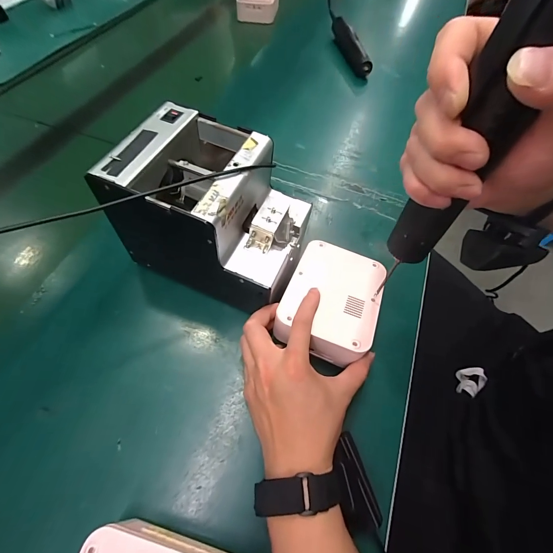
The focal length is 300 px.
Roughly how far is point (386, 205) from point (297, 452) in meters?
0.37

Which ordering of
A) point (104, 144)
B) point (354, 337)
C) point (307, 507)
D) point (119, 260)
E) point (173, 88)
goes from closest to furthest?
point (307, 507) < point (354, 337) < point (119, 260) < point (104, 144) < point (173, 88)

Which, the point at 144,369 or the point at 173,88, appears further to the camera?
the point at 173,88

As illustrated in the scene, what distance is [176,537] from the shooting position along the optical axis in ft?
0.77

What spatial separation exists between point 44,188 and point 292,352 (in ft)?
1.82

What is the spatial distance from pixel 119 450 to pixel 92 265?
22.1cm

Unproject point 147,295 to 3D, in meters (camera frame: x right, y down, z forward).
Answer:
(-0.152, 0.022, 0.354)

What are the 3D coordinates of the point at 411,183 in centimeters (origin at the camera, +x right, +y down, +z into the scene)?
(8.6, -5.9, 19.1)

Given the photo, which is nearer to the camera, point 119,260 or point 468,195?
point 468,195

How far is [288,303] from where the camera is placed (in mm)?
309

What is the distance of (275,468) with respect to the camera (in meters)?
0.24

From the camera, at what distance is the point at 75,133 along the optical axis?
528 mm

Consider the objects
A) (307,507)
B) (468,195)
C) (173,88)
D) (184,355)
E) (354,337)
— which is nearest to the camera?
(468,195)

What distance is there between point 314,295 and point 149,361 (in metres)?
0.19

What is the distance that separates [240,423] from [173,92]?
25.63 inches

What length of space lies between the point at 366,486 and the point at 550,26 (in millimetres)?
313

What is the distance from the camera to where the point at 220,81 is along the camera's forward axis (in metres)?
0.66

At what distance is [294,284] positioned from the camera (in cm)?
32.5

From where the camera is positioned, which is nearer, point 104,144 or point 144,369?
point 144,369

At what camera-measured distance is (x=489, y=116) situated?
0.15m

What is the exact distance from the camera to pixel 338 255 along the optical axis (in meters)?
0.36

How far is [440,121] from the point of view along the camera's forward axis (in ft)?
0.53

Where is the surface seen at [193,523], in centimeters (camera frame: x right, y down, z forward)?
(-7.1, 21.2, 25.7)
